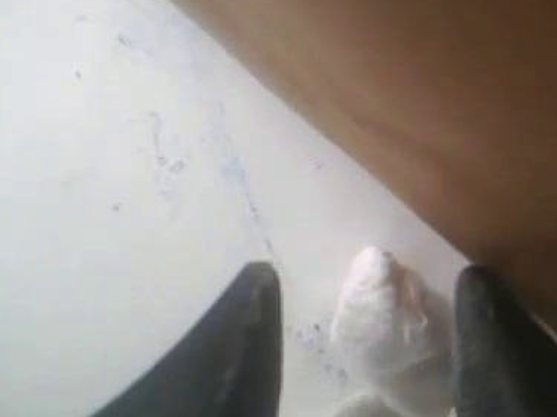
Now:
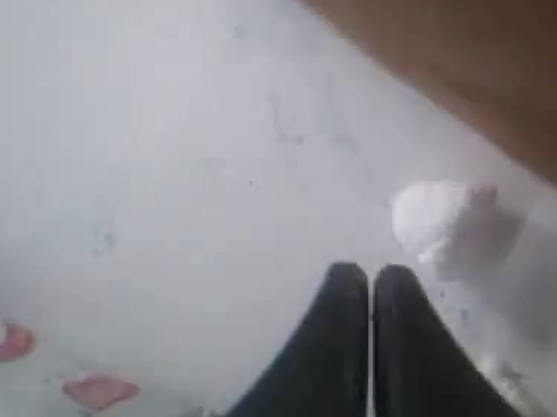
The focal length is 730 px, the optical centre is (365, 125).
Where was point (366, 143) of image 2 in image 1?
[253, 177]
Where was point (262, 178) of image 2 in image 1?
[130, 205]
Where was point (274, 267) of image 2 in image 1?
[131, 309]
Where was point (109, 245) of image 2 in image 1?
out of view
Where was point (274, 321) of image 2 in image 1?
[124, 370]
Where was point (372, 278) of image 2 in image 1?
on the gripper
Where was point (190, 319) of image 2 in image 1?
[25, 361]
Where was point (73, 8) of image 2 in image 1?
out of view
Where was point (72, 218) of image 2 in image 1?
out of view
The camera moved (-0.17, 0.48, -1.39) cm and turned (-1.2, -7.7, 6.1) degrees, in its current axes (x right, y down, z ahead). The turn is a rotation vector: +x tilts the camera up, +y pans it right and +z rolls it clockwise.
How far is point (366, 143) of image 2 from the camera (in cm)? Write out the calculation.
Same point in image 1: (253, 177)
Lens distortion: small
With the camera's turn undone = (253, 177) rotated by (1.2, 7.7, -6.1) degrees = (357, 167)
Shift in y = 167 − 143 = 24 px
Pixels from centre = 167 − 125 = 42 px
Depth = (focal length × move down − pixels from centre × move ahead) ÷ shift = (730 × 0.48 − 42 × (-1.39)) ÷ 24 = (350.4 − (-58.38)) ÷ 24 = 408.78 ÷ 24 = 17.0 cm
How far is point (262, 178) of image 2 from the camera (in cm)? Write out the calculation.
Same point in image 1: (130, 205)
Lens distortion: small
With the camera's turn undone = (130, 205) rotated by (1.2, 7.7, -6.1) degrees = (243, 206)
Shift in y = 206 − 178 = 28 px
Pixels from centre = 206 − 125 = 81 px
Depth = (focal length × move down − pixels from centre × move ahead) ÷ shift = (730 × 0.48 − 81 × (-1.39)) ÷ 28 = (350.4 − (-112.59)) ÷ 28 = 462.99 ÷ 28 = 16.5 cm
